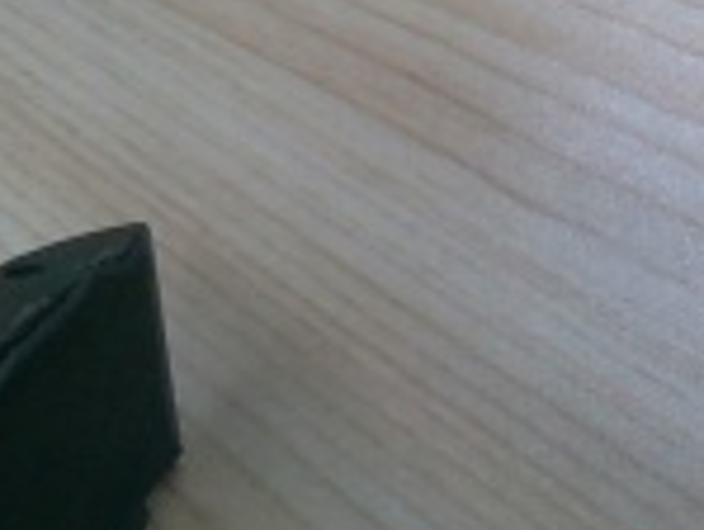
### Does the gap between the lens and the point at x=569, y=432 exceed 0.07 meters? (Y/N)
Y

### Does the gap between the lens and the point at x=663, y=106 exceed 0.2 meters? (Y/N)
N

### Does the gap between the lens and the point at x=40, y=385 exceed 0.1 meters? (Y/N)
N

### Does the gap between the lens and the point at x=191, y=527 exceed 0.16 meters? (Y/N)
N

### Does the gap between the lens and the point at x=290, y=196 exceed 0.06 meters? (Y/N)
Y

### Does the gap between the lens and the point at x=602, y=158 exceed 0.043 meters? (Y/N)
Y

